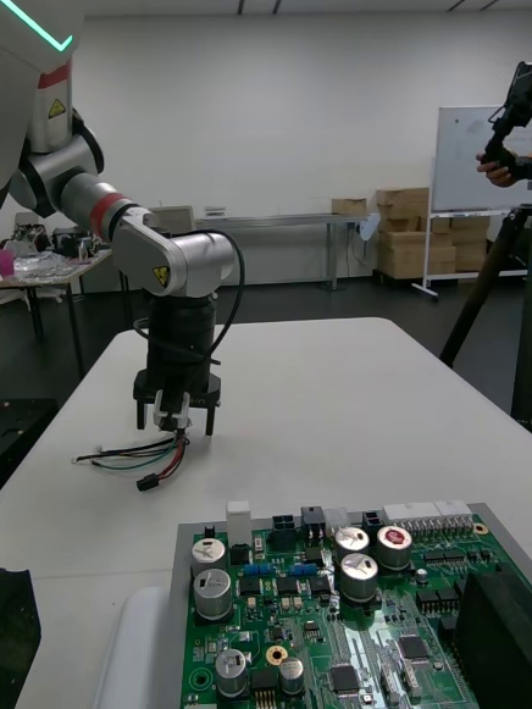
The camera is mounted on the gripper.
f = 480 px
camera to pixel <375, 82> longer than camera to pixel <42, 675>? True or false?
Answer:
True
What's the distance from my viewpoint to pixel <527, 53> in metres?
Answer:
4.84
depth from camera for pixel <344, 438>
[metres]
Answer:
0.68
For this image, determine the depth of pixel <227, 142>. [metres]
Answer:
4.82
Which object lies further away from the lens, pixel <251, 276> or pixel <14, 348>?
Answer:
pixel <251, 276>
